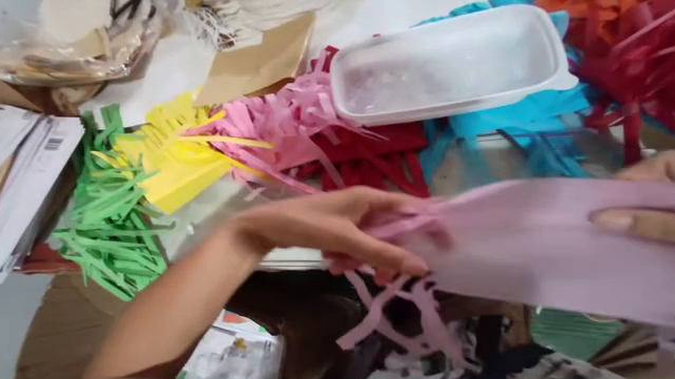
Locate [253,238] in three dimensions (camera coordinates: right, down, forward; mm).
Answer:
(-65, 50, 243)

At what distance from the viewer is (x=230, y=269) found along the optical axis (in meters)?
0.246

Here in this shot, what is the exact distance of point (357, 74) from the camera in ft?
1.354

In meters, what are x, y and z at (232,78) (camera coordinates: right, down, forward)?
(-0.168, -0.232, 0.521)

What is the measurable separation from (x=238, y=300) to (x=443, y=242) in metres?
0.356

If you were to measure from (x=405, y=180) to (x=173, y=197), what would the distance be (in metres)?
0.281

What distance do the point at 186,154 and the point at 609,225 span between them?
420mm

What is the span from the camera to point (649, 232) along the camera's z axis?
234mm

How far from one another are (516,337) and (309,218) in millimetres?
521

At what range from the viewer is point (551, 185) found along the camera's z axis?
0.245 meters

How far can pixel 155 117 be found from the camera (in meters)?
0.506

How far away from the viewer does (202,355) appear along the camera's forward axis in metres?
0.780

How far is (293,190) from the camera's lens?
0.400 meters

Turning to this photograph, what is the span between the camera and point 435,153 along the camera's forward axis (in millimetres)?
399

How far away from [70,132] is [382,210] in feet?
1.752

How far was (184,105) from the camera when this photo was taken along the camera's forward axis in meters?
0.502

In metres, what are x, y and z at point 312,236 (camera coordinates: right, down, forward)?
(-0.019, 0.044, 0.234)
